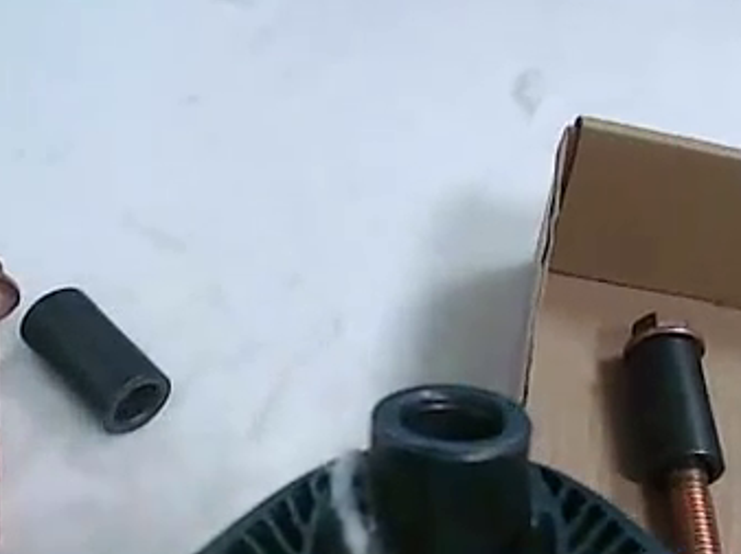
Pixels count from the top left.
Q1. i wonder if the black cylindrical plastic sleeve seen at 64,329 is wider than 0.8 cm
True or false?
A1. true

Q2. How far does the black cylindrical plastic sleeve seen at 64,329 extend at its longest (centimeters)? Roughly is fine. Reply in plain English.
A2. In the real world, the longest dimension of the black cylindrical plastic sleeve seen at 64,329 is about 4 cm.

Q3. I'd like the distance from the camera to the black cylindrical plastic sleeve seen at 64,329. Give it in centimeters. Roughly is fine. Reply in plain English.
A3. The distance from the camera to the black cylindrical plastic sleeve seen at 64,329 is 25 cm.

